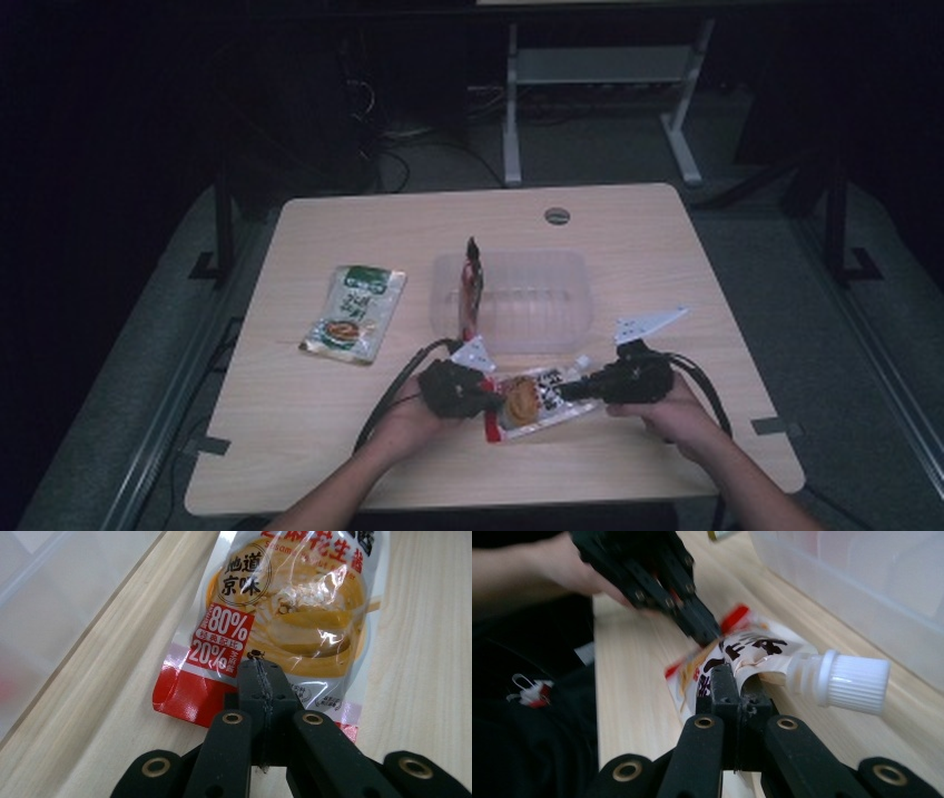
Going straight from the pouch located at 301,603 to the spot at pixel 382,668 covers 72 millimetres.
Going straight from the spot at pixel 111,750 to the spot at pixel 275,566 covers 103 millimetres.
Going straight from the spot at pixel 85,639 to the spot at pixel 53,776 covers 62 millimetres.
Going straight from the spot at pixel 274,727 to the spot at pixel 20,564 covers 93 millimetres.
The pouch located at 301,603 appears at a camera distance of 95 millimetres.
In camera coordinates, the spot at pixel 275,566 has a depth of 98 millimetres.
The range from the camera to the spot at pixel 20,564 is 74 millimetres.
